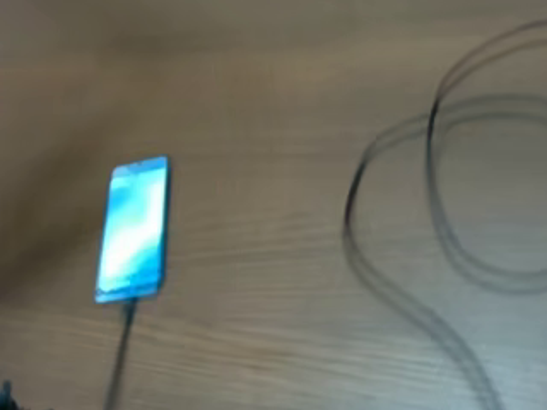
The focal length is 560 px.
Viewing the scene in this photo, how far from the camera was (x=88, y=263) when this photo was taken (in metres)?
0.644

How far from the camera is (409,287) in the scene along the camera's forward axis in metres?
0.504

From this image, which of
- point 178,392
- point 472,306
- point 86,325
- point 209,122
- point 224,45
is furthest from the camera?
point 224,45

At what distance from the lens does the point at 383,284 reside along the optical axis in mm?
514

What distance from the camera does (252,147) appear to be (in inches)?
25.35

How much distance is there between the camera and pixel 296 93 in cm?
66.2

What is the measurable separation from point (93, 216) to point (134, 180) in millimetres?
66

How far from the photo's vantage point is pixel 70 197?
27.63 inches

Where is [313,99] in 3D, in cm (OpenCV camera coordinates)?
(4.8, -12.1, 64.7)

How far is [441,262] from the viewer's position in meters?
0.505

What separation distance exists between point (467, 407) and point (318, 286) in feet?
0.572

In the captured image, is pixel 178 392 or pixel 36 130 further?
pixel 36 130

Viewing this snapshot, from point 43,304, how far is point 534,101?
0.574m

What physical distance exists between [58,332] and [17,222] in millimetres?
174

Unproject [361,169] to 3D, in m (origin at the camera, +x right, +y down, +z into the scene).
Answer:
(0.094, -0.037, 0.581)

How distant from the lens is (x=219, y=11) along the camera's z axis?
0.691 m

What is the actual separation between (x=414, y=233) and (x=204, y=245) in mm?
223

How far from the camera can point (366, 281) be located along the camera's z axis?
0.521 meters

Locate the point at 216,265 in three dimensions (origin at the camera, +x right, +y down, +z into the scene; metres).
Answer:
(-0.059, 0.064, 0.585)

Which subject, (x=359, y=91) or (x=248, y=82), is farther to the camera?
(x=248, y=82)

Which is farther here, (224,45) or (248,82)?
(224,45)

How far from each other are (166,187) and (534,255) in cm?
40.3

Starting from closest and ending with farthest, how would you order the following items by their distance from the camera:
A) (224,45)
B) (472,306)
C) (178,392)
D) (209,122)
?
(472,306) → (178,392) → (209,122) → (224,45)
